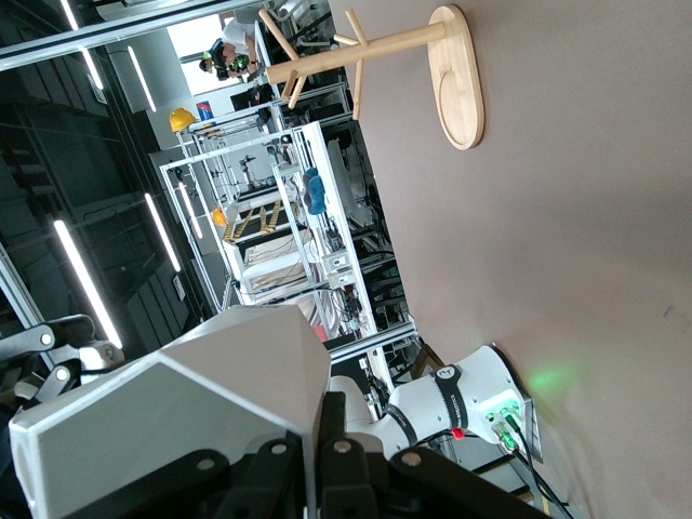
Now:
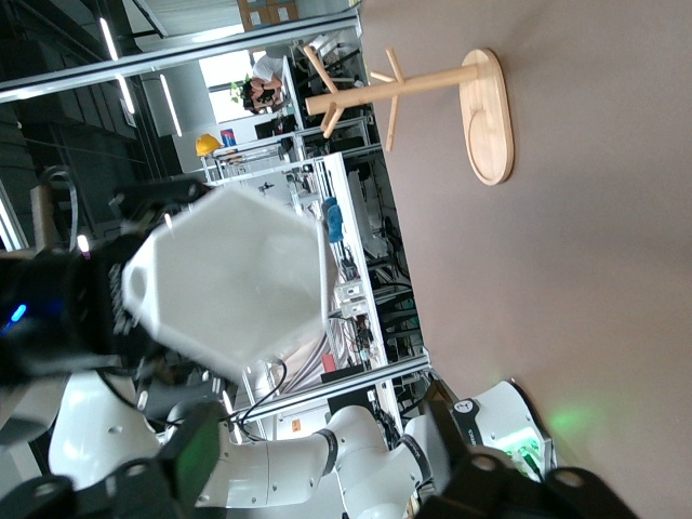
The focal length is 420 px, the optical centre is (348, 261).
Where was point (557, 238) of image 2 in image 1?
[529, 202]
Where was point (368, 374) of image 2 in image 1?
[359, 343]
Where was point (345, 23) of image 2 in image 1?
out of view
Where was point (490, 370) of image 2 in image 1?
[472, 335]
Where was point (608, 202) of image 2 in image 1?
[577, 163]
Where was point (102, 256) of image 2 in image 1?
moved
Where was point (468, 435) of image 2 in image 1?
[451, 400]
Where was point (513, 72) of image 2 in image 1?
[479, 30]
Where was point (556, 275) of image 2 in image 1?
[530, 239]
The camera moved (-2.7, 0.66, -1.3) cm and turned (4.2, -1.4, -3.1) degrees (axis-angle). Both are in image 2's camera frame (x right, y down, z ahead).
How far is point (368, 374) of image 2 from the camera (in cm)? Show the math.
Match in image 1: (359, 343)
Lens distortion: small
Without the rotation = (359, 343) rotated by (-4.2, 1.4, 3.1) degrees = (364, 376)
Shift in x = 364 - 368 = -4 px, too small to triangulate
Depth ≈ 170.6 cm
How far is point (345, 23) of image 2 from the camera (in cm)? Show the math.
Match in image 1: out of view, so can't triangulate
Depth ≈ 132.7 cm
